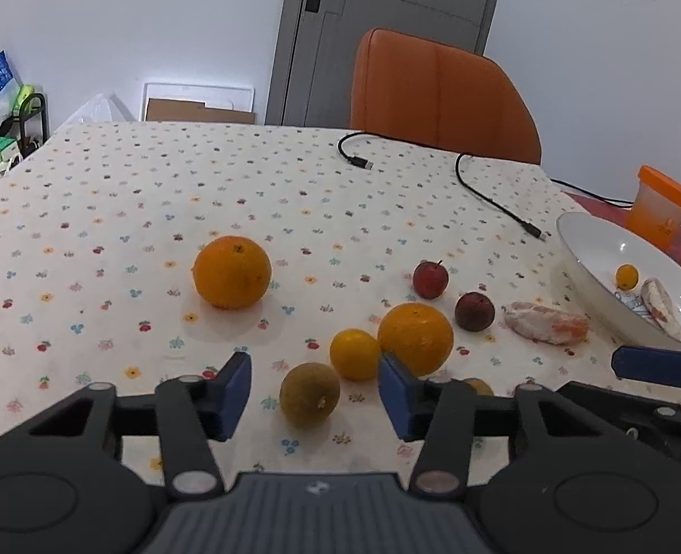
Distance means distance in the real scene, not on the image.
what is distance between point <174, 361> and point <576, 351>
About 26 cm apart.
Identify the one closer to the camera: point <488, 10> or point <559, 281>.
Point <559, 281> is closer.
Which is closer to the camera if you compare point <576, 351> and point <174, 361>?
The closer one is point <174, 361>.
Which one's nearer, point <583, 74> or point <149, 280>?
Point <149, 280> is closer.
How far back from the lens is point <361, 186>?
Roughly 40 cm.
